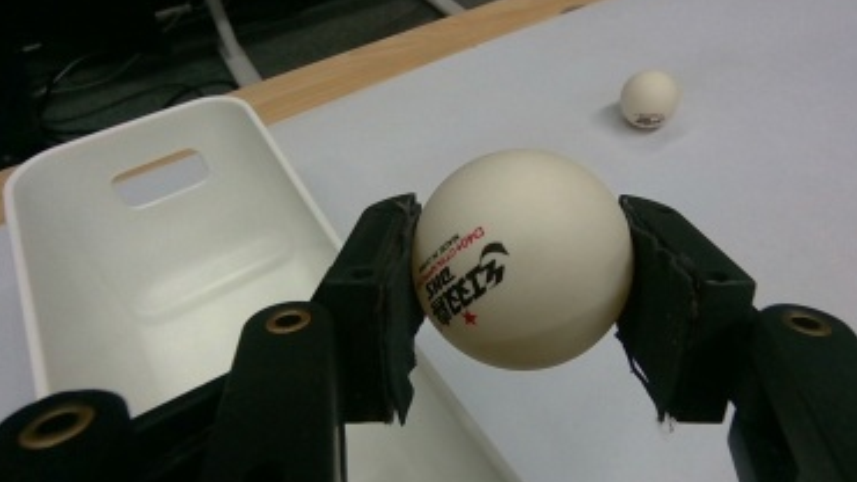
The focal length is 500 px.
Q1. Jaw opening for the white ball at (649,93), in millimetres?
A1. 37 millimetres wide.

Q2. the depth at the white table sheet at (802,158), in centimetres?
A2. Estimated at 34.2 centimetres.

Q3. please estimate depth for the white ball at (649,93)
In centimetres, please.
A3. Close to 34.2 centimetres.

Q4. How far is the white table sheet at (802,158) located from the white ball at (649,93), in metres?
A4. Approximately 0.114 metres.

